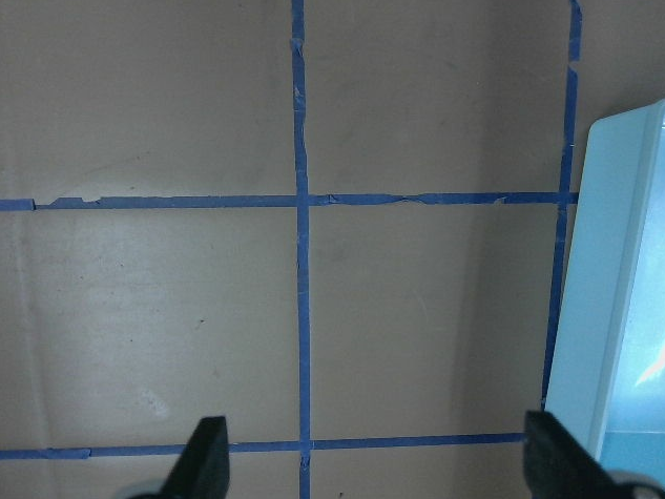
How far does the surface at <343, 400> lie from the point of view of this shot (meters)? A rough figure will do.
0.47 m
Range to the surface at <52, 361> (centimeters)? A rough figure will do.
45 cm
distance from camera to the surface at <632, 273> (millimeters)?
354 mm
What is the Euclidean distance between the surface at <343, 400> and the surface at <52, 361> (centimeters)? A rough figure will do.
27 cm
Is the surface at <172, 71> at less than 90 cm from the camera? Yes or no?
yes
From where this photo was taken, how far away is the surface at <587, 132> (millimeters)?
431 mm
